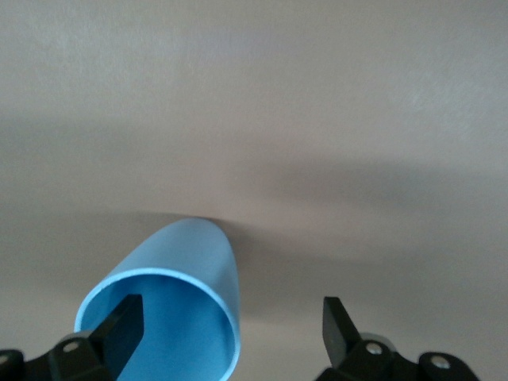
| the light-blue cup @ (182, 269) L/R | left |
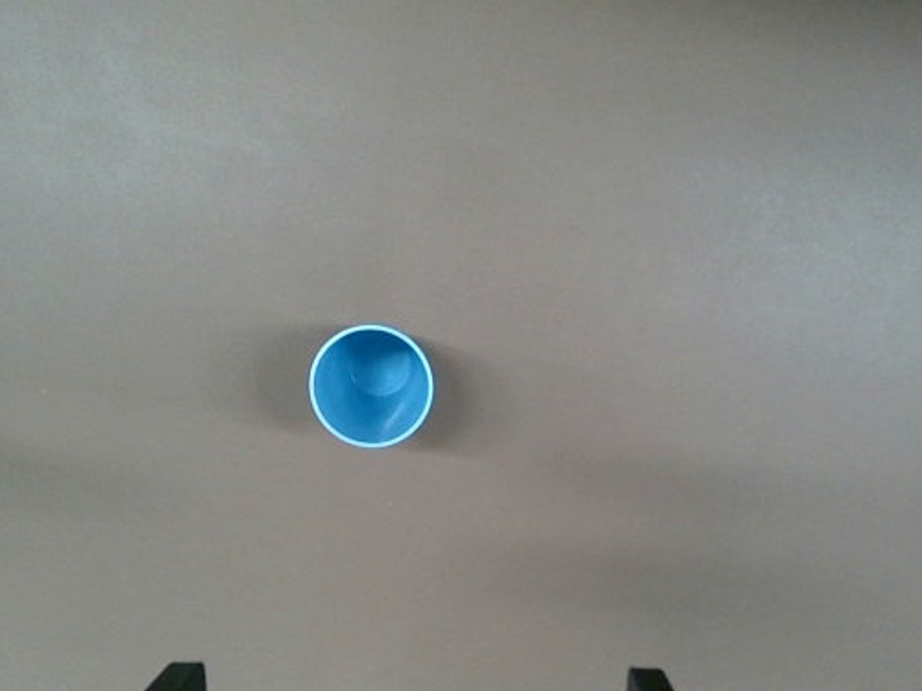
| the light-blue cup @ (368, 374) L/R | left |
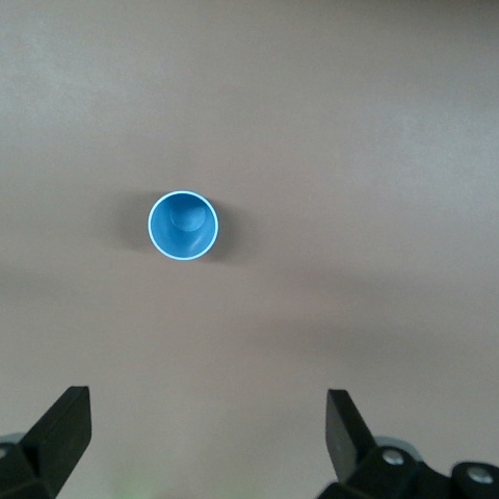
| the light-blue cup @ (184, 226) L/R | left |
